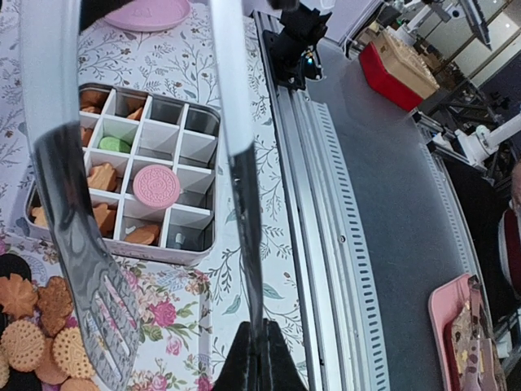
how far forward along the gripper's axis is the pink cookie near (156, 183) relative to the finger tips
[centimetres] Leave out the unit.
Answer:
16.2
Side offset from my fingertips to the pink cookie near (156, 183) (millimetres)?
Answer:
left 95
